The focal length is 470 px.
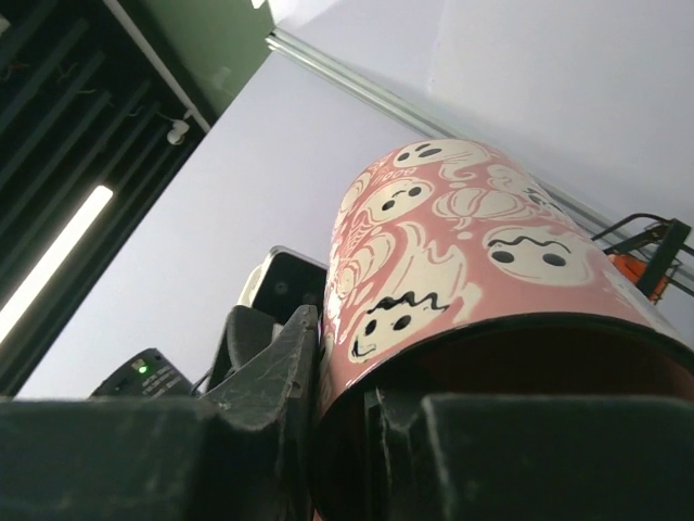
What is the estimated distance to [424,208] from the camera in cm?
12.4

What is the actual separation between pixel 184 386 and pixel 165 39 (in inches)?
89.65

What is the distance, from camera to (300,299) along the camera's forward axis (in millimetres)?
277

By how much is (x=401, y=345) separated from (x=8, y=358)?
3.028 metres

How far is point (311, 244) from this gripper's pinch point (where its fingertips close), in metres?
0.693

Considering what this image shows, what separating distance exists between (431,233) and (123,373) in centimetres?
23.2

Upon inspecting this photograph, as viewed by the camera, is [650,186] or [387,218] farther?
[650,186]

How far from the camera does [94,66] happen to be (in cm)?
204.3

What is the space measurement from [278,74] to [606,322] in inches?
37.02

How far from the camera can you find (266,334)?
8.94 inches

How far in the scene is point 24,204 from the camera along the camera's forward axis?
214.2 centimetres

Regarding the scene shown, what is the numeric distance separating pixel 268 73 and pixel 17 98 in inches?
59.30

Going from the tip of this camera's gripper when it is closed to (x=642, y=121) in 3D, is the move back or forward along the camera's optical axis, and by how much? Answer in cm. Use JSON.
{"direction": "forward", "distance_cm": 41.0}

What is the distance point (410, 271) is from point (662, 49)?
1.687 ft

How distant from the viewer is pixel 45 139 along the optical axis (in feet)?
7.046

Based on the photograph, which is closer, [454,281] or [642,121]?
[454,281]

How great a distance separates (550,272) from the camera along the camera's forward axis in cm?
9.3

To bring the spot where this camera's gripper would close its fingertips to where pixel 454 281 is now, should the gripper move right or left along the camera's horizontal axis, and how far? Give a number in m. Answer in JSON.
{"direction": "right", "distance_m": 0.024}

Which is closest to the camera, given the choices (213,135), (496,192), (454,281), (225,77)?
(454,281)

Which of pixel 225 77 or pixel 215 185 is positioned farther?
pixel 225 77

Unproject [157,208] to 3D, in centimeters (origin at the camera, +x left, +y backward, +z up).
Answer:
(35.8, -88.6, 9.7)

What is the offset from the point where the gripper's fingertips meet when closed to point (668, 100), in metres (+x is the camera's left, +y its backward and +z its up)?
(-0.356, -0.363, 0.196)

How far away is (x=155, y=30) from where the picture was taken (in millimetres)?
2109

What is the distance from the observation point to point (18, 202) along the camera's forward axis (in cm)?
213.4

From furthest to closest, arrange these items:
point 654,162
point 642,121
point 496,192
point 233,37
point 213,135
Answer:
1. point 233,37
2. point 213,135
3. point 654,162
4. point 642,121
5. point 496,192

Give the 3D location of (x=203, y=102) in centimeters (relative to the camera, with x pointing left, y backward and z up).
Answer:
(77.3, -252.9, 84.9)

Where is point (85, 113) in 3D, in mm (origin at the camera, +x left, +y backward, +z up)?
(1227, -2191, 689)
